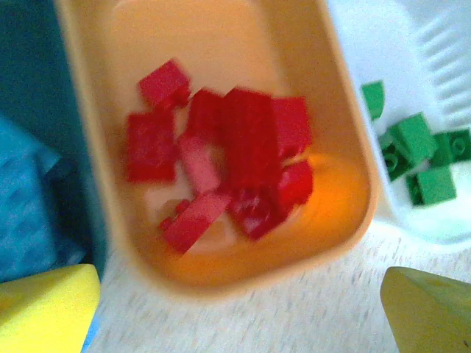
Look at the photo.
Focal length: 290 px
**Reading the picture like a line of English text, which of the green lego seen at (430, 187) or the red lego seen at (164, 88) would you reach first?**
The red lego.

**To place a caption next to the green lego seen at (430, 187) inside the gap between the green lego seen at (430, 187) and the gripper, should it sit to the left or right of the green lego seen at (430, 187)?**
Left.

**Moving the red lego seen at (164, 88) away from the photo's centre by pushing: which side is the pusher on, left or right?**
Right.

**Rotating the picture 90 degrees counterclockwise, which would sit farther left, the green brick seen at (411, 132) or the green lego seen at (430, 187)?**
The green brick.

